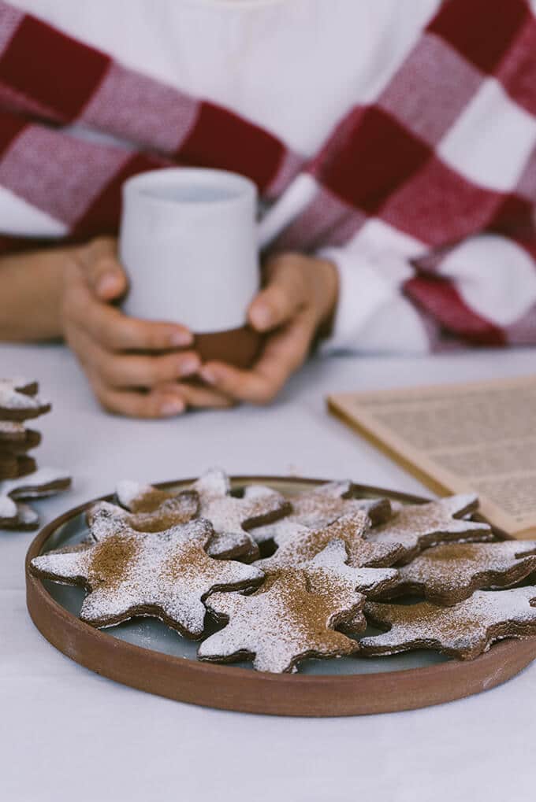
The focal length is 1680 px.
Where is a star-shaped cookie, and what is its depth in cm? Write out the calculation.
Position in the image: (146, 574)
Opposite edges: (31, 567), (259, 580)
Size in pixels = √((259 - 31)² + (580 - 567)²) = 228 px
True size ≈ 9.3 cm
Distance = focal length × true size / size in pixels = 1680 × 9.3 / 228 = 68.5 cm
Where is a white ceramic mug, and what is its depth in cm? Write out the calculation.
Position in the image: (191, 248)
Opposite edges: (176, 168), (232, 360)
Size in pixels = √((232 - 176)² + (360 - 168)²) = 200 px
True size ≈ 10.8 cm
Distance = focal length × true size / size in pixels = 1680 × 10.8 / 200 = 90.7 cm
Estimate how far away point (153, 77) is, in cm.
103.5
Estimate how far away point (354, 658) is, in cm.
67.0
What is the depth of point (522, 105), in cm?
109.3
